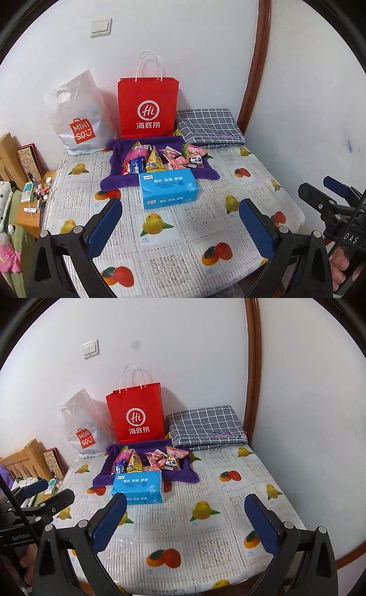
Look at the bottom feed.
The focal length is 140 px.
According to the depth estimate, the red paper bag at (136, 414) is 21.4 inches from the camera.
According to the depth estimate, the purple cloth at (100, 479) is 17.5 inches from the camera.
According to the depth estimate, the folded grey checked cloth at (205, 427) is 25.5 inches from the camera.
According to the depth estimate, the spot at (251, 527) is 12.4 inches from the camera.
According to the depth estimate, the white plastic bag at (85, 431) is 19.9 inches from the camera.
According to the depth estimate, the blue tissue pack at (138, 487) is 14.9 inches from the camera.
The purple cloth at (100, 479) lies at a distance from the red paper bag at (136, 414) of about 11.6 inches.
